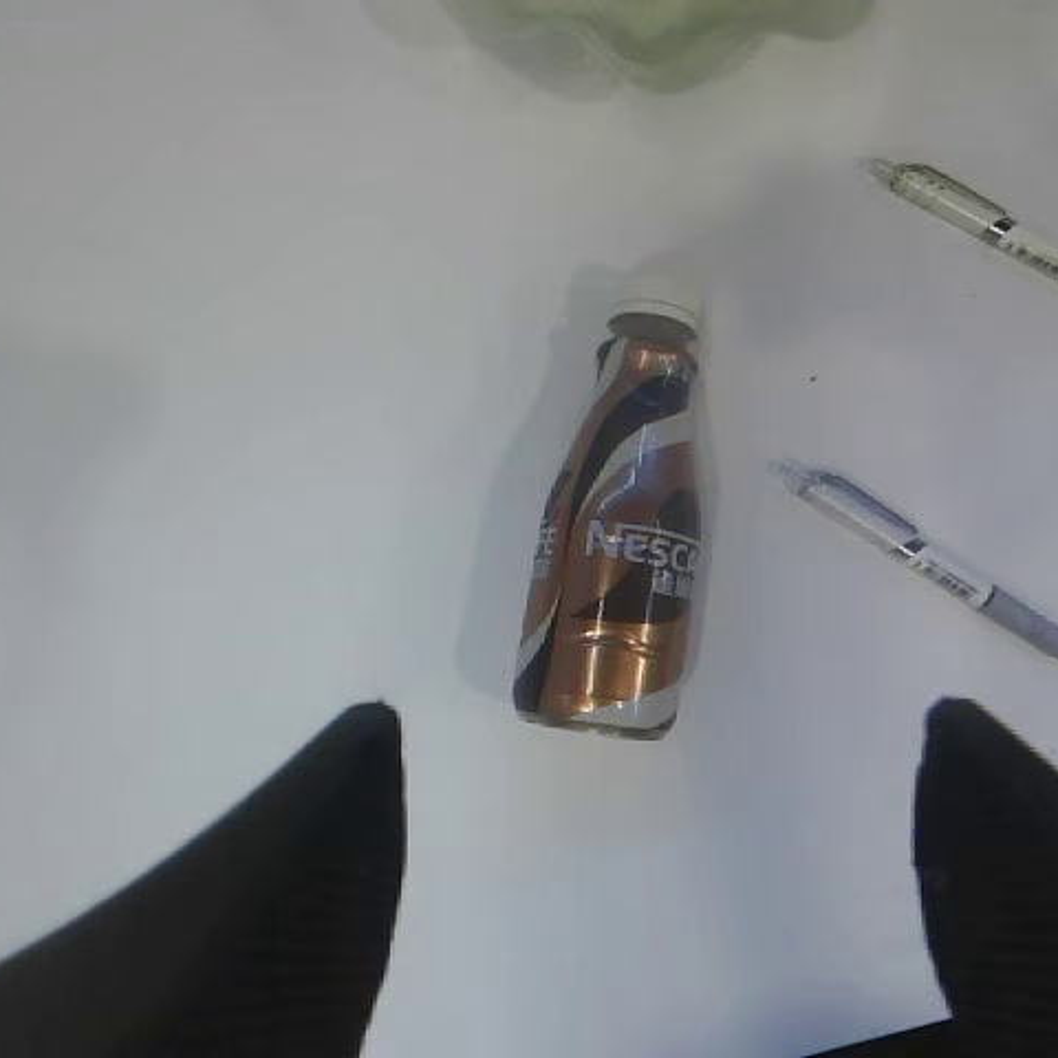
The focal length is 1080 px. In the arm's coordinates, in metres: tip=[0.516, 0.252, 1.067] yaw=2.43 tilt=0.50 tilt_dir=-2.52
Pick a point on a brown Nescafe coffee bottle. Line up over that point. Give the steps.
Brown Nescafe coffee bottle: at (609, 616)
Spot straight below the gripper: (559, 673)
Error right in the image ≈ 0.016 m
Error up in the image ≈ 0.019 m
Image right, in the arm's axes = (cos(yaw), sin(yaw)) = (cos(2.43), sin(2.43)) = (-0.757, 0.653)
Image up, in the arm's axes = (-sin(yaw), cos(yaw)) = (-0.653, -0.757)
Move = error right × image right + error up × image up = 0.016 × (-0.757, 0.653) + 0.019 × (-0.653, -0.757) = (-0.025, -0.004) m
New position = tip + move = (0.516, 0.252) + (-0.025, -0.004) = (0.491, 0.248) m
Distance to move = √((-0.025)² + (-0.004)²) = 0.025 m
Already lined up (within 0.02 m)? 0.025 ≥ 0.02, so no
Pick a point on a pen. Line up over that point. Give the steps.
Pen: at (922, 186)
Spot straight below the gripper: (559, 673)
Error right in the image ≈ 0.145 m
Error up in the image ≈ 0.193 m
Image right, in the arm's axes = (cos(yaw), sin(yaw)) = (cos(2.43), sin(2.43)) = (-0.757, 0.653)
Image up, in the arm's axes = (-sin(yaw), cos(yaw)) = (-0.653, -0.757)
Move = error right × image right + error up × image up = 0.145 × (-0.757, 0.653) + 0.193 × (-0.653, -0.757) = (-0.236, -0.051) m
New position = tip + move = (0.516, 0.252) + (-0.236, -0.051) = (0.280, 0.201) m
Distance to move = √((-0.236)² + (-0.051)²) = 0.241 m
Already lined up (within 0.02 m)? 0.241 ≥ 0.02, so no
